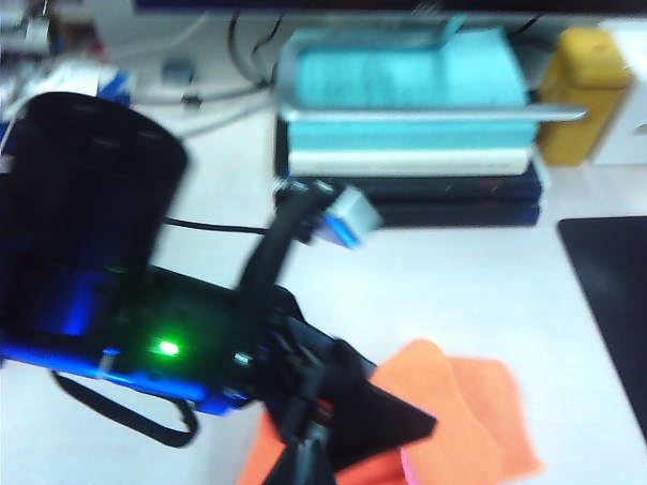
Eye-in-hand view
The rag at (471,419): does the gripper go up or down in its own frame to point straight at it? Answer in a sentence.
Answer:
For pointing at the rag at (471,419), the required vertical shift in gripper coordinates is down.
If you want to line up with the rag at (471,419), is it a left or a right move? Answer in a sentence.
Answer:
To center on the rag at (471,419), the arm must translate right.
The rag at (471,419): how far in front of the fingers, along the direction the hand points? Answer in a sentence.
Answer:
The rag at (471,419) lies ahead of the gripper tips, along the gripper axis, by 208mm.
